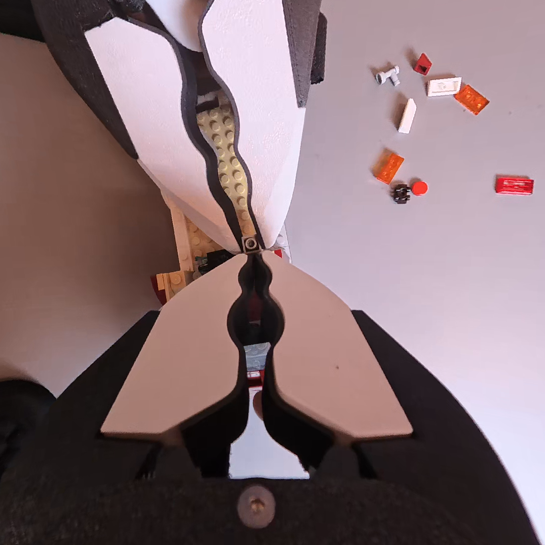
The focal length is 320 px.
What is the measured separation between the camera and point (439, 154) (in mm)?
193

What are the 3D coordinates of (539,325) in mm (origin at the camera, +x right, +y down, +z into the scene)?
(143, 29, 181)

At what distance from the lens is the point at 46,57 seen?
235 millimetres

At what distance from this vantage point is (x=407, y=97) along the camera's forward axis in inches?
7.75

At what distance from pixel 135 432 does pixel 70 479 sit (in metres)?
0.012

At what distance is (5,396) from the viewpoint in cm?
21.2

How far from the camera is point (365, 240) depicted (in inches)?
7.75

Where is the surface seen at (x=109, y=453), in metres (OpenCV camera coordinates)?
(-0.031, 0.034, 0.058)

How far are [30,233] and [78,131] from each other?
0.083 metres

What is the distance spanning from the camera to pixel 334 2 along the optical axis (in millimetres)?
206

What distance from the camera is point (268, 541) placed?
45 mm

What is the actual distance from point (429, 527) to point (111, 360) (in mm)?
71

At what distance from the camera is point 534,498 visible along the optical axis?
17.7cm

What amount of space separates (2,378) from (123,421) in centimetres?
24.6

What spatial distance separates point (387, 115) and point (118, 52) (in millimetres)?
151

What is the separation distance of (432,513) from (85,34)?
0.503 feet

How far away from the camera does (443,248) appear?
0.624ft

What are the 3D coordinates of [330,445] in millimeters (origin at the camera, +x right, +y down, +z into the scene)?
(11, 35, 64)
